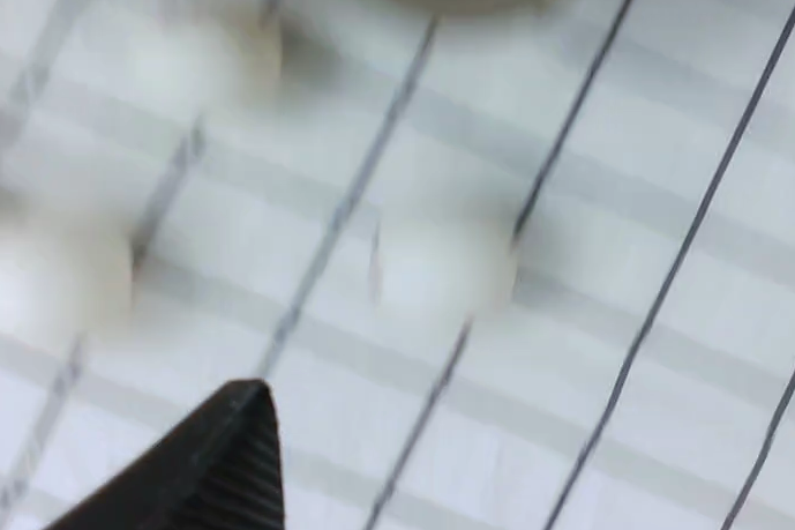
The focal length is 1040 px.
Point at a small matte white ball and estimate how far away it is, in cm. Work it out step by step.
Position in the image: (50, 258)
Endpoints: (38, 345), (64, 215)
Size in pixels = √((64 - 38)² + (345 - 215)²) = 133 px
Real size ≈ 3.7 cm
Distance from the camera = focal length · real size / size in pixels = 1040 · 3.7 / 133 = 28.9 cm
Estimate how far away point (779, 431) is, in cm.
31.6
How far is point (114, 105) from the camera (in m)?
0.297
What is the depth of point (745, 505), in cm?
31.6
